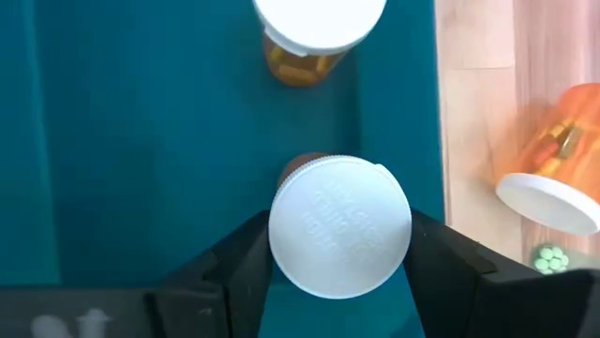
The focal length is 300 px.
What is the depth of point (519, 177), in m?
0.149
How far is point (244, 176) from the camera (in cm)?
16.6
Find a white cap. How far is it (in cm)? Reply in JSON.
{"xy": [339, 238], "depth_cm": 9.4}
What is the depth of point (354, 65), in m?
0.168
